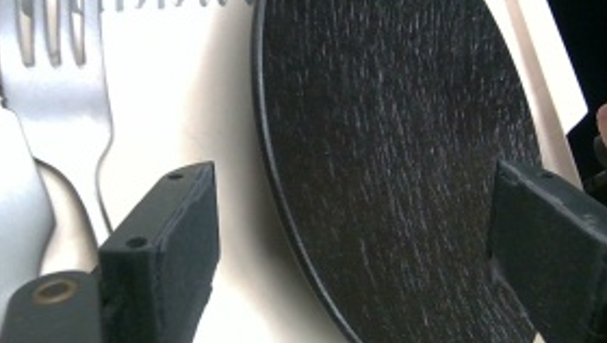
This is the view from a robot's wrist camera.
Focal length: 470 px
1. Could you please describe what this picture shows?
A close-up view shows a dark, curved-edged board with fine light streaks on a pale surface, with a silver fork and another metal object at the left and black gripper fingers in the foreground.
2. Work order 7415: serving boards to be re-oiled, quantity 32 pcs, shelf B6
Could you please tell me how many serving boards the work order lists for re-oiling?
32 pcs
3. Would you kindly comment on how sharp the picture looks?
The picture is rather soft and slightly blurry.
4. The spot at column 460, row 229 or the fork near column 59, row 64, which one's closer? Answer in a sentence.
Out of the fork near column 59, row 64 and the spot at column 460, row 229, closest to the camera is the fork near column 59, row 64.
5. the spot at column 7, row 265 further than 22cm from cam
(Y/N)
N.
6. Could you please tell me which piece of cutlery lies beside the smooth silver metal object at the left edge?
A fork
